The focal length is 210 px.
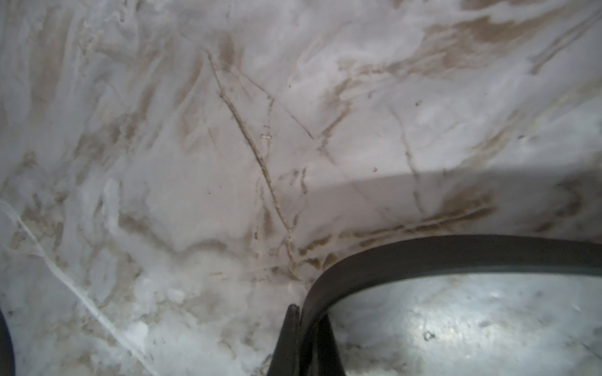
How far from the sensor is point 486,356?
84 mm

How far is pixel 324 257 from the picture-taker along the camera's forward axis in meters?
0.096

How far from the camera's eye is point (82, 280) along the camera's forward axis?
0.421 ft

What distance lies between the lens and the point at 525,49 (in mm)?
77

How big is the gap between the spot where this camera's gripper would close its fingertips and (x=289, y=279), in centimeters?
1.4

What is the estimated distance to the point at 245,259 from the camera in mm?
105

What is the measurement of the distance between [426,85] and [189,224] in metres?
0.124

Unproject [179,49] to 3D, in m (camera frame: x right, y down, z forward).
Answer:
(-0.059, -0.069, 0.106)

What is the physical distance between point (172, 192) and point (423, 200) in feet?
0.394

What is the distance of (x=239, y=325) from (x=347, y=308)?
55 mm

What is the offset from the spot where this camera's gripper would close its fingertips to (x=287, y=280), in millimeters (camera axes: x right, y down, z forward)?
(-5, -13, 5)

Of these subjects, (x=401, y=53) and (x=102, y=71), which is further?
(x=102, y=71)

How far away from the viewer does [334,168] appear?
0.093 metres

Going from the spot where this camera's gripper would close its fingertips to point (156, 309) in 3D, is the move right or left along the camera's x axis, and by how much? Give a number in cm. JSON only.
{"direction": "left", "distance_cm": 7.8}

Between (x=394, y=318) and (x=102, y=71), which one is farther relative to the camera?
(x=102, y=71)

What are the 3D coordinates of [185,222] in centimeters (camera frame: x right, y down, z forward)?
(-5.8, 1.3, 11.1)

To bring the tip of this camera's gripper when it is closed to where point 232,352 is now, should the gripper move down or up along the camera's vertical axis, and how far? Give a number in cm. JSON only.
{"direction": "down", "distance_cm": 2.5}

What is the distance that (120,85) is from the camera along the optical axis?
0.378 ft

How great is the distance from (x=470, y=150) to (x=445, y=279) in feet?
0.161

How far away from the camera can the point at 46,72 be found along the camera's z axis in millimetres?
126

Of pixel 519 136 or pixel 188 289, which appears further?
pixel 188 289

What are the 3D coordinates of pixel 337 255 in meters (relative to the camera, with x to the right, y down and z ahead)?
(0.018, 0.025, 0.095)

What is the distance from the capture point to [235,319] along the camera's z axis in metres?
0.107

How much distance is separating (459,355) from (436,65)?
11.0cm

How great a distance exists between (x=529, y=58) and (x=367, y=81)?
0.056 meters
